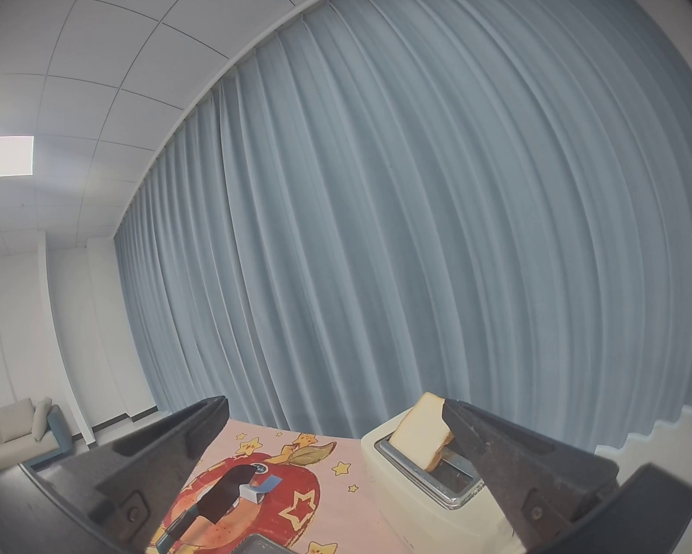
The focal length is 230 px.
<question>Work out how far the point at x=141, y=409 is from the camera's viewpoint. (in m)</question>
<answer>2.298</answer>
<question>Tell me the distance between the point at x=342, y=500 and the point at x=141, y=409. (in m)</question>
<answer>3.968</answer>
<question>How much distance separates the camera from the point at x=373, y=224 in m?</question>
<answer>0.903</answer>
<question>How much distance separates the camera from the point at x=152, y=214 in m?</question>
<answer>1.818</answer>
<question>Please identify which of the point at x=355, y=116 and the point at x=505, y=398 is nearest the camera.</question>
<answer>point at x=505, y=398</answer>
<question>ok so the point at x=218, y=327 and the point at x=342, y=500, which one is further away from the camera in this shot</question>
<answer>point at x=218, y=327</answer>
